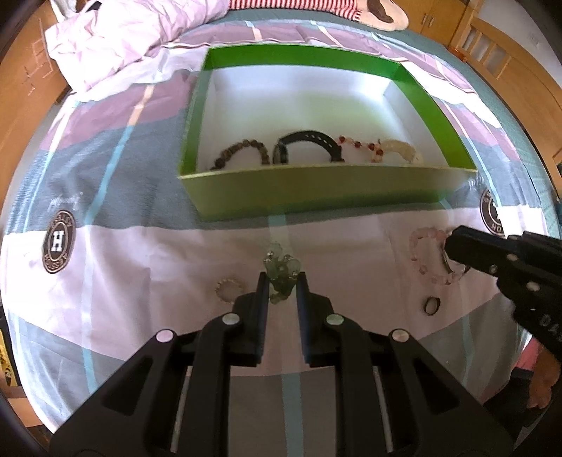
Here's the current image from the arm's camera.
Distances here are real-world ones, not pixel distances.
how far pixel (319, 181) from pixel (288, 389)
6.5 inches
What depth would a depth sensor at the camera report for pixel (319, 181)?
5.8 inches
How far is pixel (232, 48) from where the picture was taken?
7.7 inches
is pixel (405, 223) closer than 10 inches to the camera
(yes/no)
yes
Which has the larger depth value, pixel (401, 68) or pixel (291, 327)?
pixel (401, 68)
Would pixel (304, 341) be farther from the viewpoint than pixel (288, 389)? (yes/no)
no
